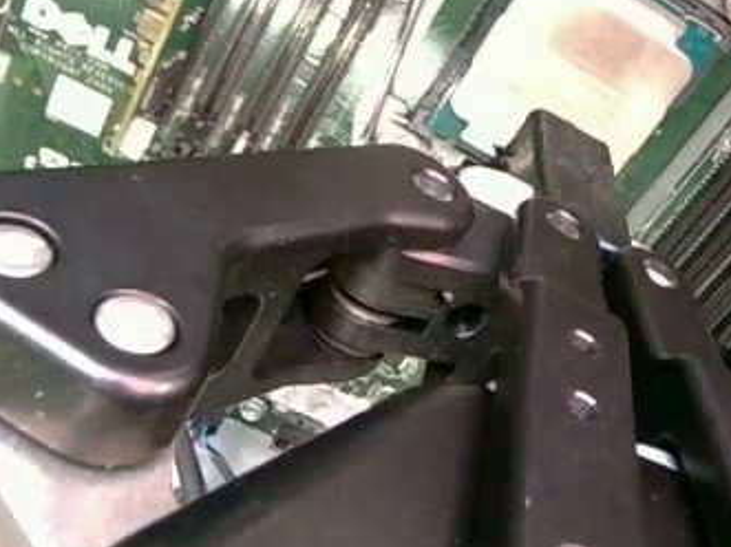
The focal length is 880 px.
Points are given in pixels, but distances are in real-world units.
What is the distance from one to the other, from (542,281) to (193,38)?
12.5cm

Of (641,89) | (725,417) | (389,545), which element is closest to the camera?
(389,545)

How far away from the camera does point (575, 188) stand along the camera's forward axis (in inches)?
5.50

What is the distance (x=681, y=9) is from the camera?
0.586ft

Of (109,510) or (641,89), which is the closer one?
(109,510)

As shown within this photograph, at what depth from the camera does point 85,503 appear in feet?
0.23

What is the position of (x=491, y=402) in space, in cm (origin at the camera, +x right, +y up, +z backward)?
(1.2, -1.3, -8.6)

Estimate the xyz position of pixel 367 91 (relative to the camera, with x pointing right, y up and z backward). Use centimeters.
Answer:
(0.1, 4.2, -20.2)

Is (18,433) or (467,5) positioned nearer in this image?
(18,433)

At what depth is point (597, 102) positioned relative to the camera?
18.9 cm

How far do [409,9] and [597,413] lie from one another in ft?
0.43

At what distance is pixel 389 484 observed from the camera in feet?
0.24

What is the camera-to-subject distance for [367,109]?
20.5 centimetres

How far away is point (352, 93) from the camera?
0.667 ft

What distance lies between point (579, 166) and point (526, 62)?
47 millimetres

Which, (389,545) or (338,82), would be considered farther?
(338,82)

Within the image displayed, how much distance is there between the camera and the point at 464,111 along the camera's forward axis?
0.640ft

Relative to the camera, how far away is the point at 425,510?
0.07 m

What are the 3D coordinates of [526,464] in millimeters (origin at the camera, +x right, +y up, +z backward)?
(13, -15, -70)

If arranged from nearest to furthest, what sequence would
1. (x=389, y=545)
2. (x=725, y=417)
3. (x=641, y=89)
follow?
(x=389, y=545)
(x=725, y=417)
(x=641, y=89)

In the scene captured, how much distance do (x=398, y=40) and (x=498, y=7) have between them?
0.02 meters

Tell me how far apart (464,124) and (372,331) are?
0.10 meters
